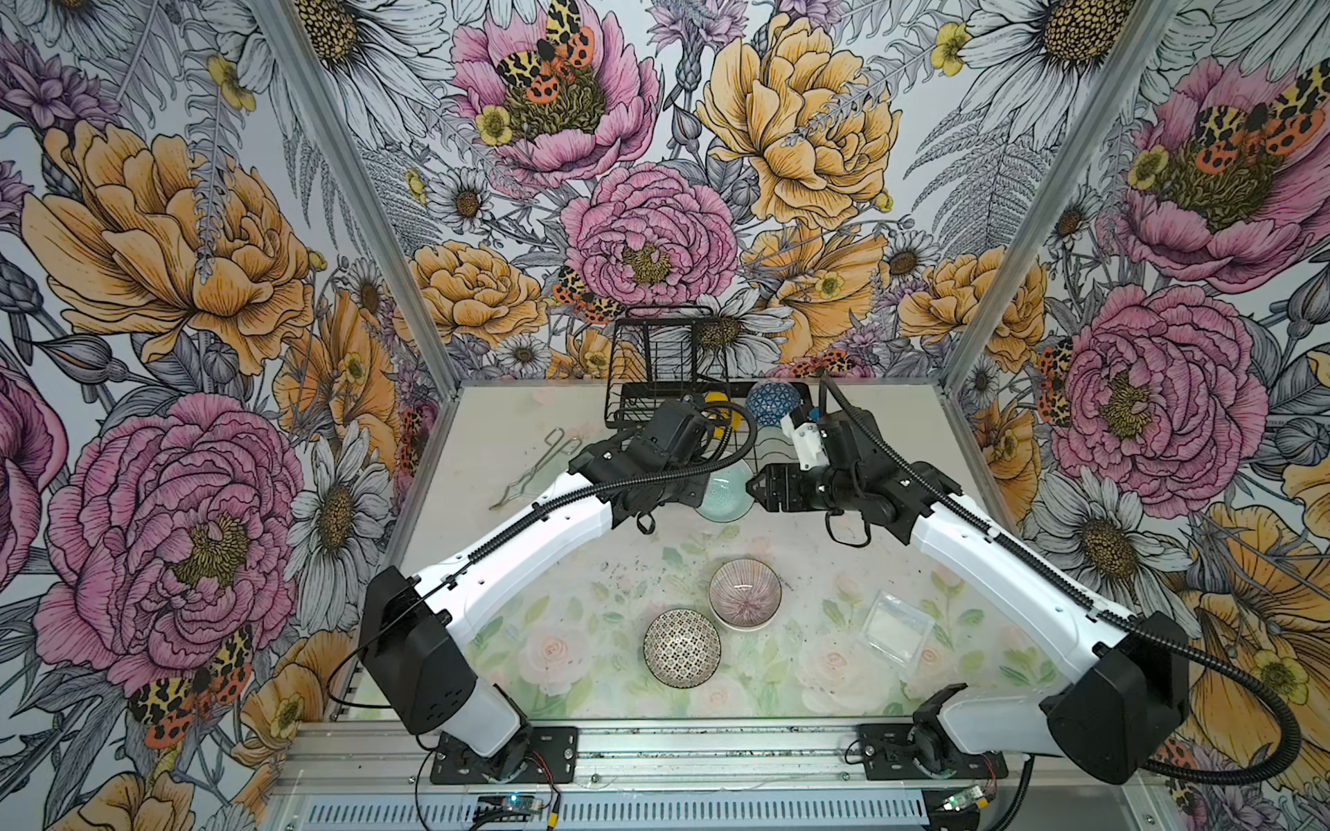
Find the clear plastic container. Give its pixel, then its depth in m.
(895, 631), 0.874 m
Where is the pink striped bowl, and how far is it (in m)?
(747, 593), 0.877 m
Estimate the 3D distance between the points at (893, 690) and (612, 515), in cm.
58.5
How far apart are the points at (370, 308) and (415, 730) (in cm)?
79.0
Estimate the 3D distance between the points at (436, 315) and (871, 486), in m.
0.968
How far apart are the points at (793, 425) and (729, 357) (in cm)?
51.9
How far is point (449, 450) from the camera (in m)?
1.120
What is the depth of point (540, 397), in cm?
123.3
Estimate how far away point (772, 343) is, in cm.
119.8
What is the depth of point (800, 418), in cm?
72.6
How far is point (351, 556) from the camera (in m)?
0.905
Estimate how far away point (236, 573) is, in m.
0.670
